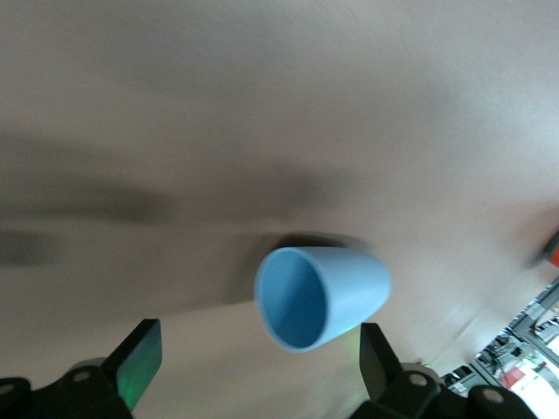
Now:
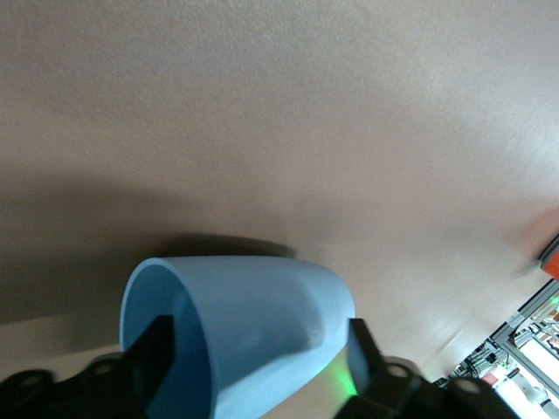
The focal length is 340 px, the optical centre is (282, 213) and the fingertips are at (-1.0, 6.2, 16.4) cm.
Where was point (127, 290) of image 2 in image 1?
[265, 266]
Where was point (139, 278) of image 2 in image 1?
[275, 258]
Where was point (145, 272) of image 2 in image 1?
[280, 255]
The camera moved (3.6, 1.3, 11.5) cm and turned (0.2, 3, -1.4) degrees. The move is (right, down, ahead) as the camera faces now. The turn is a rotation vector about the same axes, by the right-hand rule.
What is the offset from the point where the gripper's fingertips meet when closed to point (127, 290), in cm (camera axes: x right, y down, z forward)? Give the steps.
Same point in image 1: (265, 266)
Lens distortion: small
With the camera's turn undone = (265, 266) rotated by (-0.2, -3, 1.4) degrees = (246, 267)
Disparity in x = 246 - 127 = 119 px
Pixels from centre = 246 - 282 = -36 px
Depth = (focal length · move right - pixels from centre · move ahead) / disparity = (340 · 3.6 - (-36) · 11.5) / 119 = (1224 - (-414)) / 119 = 1638 / 119 = 13.8 cm
Right of the camera = (x - centre x) · depth / focal length = (127 - 282) · 13.8 / 340 = -6.3 cm
Down from the camera = (y - centre y) · depth / focal length = (290 - 213) · 13.8 / 340 = 3.1 cm
From the fingertips = (right, down, depth) - fingertips = (-6.3, 3.1, 13.8) - (-1.0, 6.2, 16.4) = (-5.3, -3.1, -2.6) cm
Between the fingers? no
